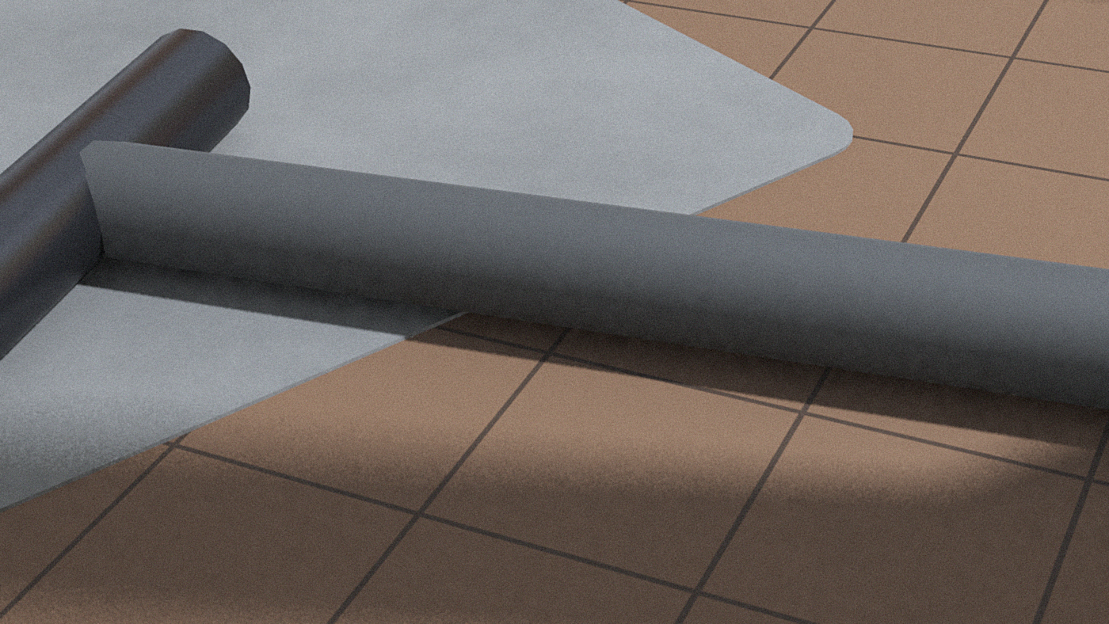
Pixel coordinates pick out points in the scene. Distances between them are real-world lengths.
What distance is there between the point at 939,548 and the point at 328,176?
0.143 meters

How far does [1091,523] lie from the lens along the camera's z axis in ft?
1.003

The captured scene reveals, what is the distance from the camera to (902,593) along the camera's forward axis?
294 mm

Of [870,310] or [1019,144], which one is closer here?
[870,310]

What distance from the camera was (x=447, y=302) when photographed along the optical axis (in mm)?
357

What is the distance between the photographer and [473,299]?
1.160 ft

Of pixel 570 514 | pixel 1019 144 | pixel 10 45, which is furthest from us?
pixel 10 45

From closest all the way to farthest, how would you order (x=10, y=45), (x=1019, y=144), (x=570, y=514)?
(x=570, y=514) < (x=1019, y=144) < (x=10, y=45)

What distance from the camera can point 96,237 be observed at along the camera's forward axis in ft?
1.226

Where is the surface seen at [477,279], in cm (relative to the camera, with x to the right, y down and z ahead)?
(-1.5, -0.6, 35.0)

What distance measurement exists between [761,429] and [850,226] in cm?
7.4

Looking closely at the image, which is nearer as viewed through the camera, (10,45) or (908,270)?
(908,270)

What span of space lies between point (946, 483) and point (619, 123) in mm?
147

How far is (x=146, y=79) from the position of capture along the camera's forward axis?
0.404m

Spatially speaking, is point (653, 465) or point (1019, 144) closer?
point (653, 465)

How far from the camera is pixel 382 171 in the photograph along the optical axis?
1.369 feet

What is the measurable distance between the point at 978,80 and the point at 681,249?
0.138m

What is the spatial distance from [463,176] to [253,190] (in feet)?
0.208

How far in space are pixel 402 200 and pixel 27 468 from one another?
87 mm

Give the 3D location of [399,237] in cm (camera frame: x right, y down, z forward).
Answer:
(-3.0, -1.5, 35.3)

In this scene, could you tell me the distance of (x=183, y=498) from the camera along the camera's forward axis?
0.324 meters

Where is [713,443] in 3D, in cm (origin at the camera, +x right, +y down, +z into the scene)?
(2.9, 2.4, 32.9)

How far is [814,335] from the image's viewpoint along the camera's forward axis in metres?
0.330
